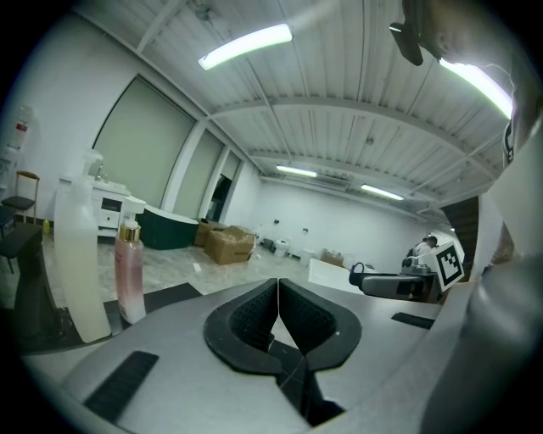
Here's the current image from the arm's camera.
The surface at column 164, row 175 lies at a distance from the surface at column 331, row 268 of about 363 cm.
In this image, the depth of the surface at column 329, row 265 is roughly 217 cm.
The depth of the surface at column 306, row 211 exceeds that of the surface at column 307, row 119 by 248 cm.
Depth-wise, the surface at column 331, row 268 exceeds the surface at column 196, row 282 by 68 cm.
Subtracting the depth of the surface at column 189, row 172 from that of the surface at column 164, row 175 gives -51 cm.
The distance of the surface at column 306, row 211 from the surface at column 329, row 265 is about 252 cm.
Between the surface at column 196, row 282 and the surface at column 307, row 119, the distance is 310 cm.
